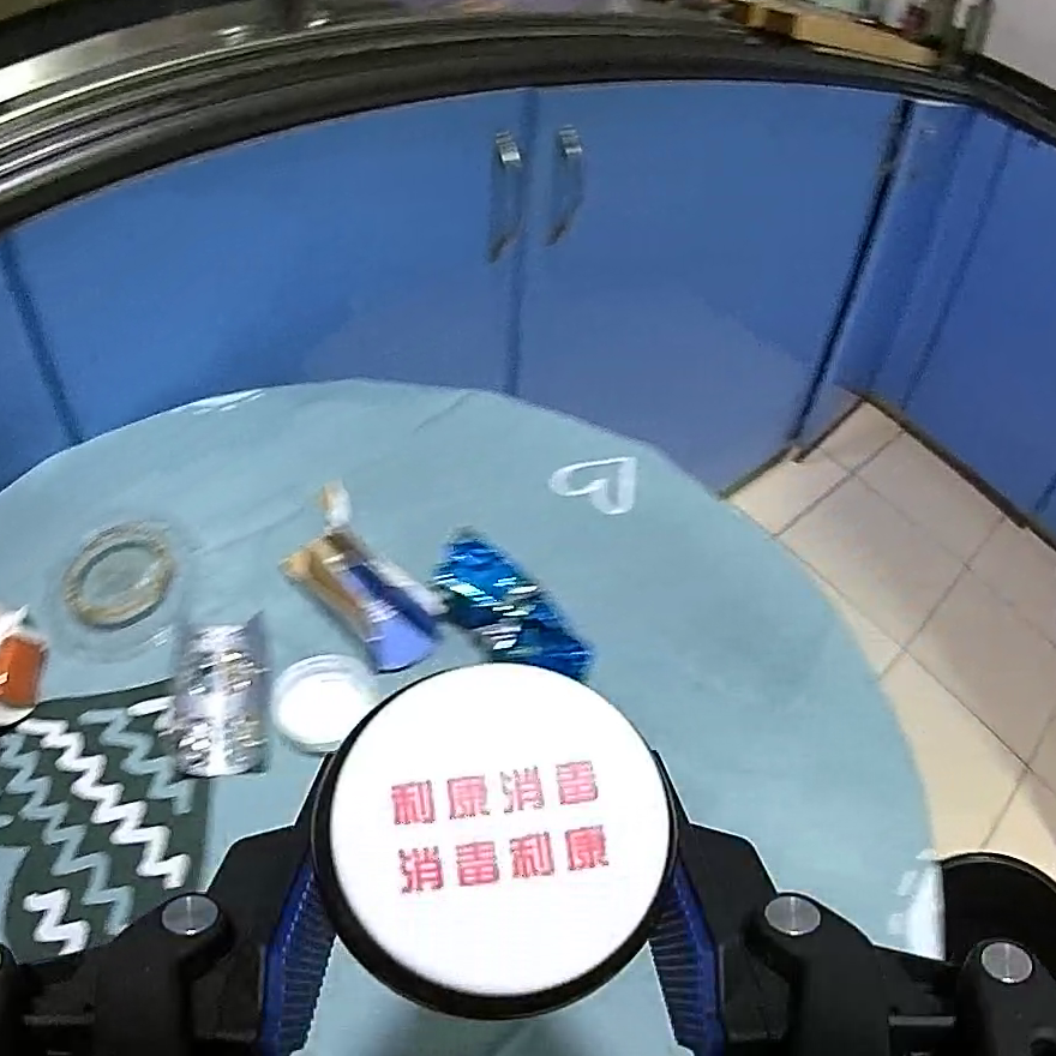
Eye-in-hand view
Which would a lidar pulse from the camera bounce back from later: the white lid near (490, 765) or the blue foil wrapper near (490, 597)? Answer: The blue foil wrapper
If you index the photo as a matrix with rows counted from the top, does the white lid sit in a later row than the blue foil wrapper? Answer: Yes
